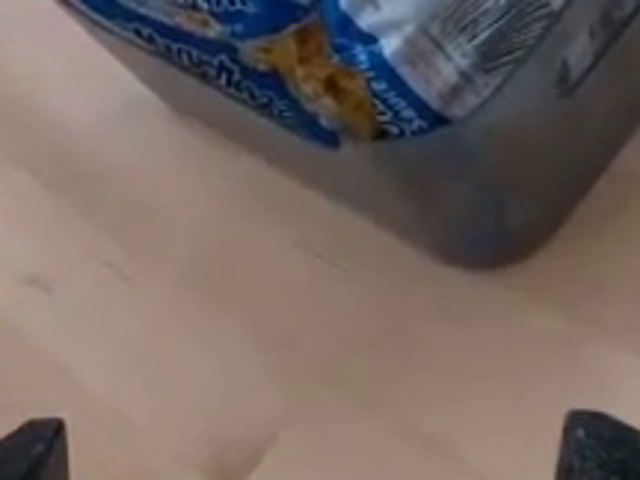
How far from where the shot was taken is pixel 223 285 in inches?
12.69

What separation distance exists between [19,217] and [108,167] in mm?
43

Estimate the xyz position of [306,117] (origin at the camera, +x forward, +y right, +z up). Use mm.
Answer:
(262, -4, 33)

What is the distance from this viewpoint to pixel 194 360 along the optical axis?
1.025 ft

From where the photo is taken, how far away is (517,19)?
9.02 inches

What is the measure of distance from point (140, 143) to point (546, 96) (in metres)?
0.175

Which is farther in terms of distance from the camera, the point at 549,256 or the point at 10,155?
the point at 10,155

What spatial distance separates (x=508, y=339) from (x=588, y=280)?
0.089 ft

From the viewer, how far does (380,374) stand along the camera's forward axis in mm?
284

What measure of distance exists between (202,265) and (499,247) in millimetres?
105

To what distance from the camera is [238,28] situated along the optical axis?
24.8 centimetres

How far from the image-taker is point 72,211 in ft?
1.204

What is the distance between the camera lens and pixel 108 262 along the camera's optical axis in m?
0.347

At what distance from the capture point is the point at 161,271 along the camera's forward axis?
33.6 cm

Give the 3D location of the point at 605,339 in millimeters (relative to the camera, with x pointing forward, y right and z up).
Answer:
(263, 76, -27)

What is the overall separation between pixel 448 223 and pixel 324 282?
53 millimetres

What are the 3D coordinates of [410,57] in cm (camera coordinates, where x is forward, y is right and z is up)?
(22.6, 2.0, 4.1)

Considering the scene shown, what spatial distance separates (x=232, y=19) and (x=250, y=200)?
96 mm

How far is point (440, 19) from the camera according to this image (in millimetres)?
222

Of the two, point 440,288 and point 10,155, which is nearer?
point 440,288

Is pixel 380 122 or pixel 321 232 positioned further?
pixel 321 232
